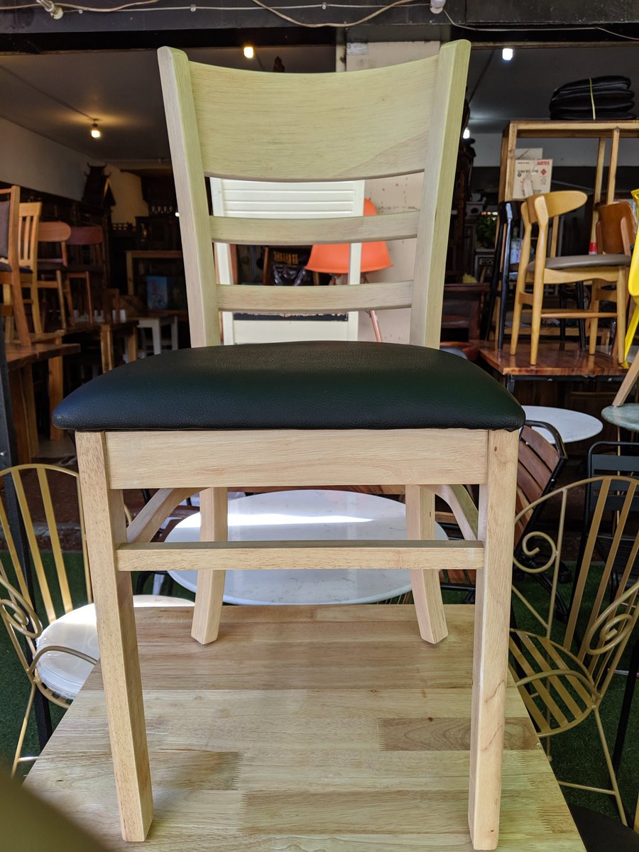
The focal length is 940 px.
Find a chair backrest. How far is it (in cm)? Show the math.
Location: (302, 154)
Opposite edges: (177, 182), (453, 167)
Span in pixels = √((453 − 177)² + (182 − 167)²) = 276 px
Actual span ≈ 38.3 cm
Depth = focal length × actual span / span in pixels = 940 × 38.3 / 276 = 130.4 cm
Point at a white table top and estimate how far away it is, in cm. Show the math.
Location: (307, 525)
Opposite edges: (166, 538), (444, 536)
Span in pixels = √((444 − 166)² + (538 − 536)²) = 278 px
Actual span ≈ 51.5 cm
Depth = focal length × actual span / span in pixels = 940 × 51.5 / 278 = 174.1 cm
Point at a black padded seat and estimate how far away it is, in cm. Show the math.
Location: (291, 388)
Opposite edges: (56, 409), (503, 388)
Span in pixels = √((503 − 56)² + (409 − 388)²) = 447 px
Actual span ≈ 46.3 cm
Depth = focal length × actual span / span in pixels = 940 × 46.3 / 447 = 97.4 cm
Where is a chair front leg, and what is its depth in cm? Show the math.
Location: (116, 636)
Opposite edges: (93, 432), (140, 838)
Span in pixels = √((140 − 93)² + (838 − 432)²) = 409 px
Actual span ≈ 44.7 cm
Depth = focal length × actual span / span in pixels = 940 × 44.7 / 409 = 102.7 cm
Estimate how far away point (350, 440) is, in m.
0.986
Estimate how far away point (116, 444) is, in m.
0.991
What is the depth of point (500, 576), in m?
1.002
